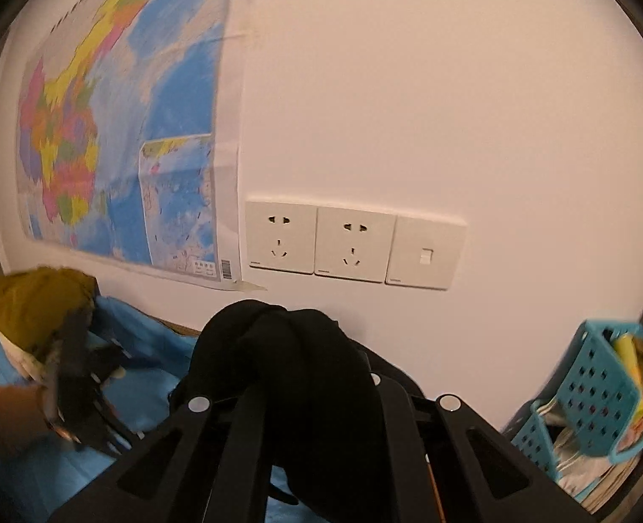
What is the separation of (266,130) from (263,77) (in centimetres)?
7.0

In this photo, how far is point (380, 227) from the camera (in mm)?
301

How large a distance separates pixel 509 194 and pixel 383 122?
0.188m

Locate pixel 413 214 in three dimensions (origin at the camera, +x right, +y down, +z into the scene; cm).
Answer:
(10.9, -5.6, 29.2)

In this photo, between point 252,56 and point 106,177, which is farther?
point 106,177

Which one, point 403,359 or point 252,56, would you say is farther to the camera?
point 403,359

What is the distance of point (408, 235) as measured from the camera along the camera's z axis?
30.1cm

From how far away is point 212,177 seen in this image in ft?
0.992

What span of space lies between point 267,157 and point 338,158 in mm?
83

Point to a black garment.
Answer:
(285, 372)

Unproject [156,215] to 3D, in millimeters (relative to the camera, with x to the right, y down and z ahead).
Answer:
(-253, -71, 338)

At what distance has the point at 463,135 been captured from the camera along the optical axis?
248 millimetres

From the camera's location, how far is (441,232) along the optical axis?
0.973 ft

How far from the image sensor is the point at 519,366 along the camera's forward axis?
373mm

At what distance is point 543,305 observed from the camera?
1.055ft

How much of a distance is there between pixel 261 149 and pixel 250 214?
3.20 inches

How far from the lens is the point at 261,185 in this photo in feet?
0.977

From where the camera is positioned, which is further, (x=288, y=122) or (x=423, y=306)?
(x=423, y=306)
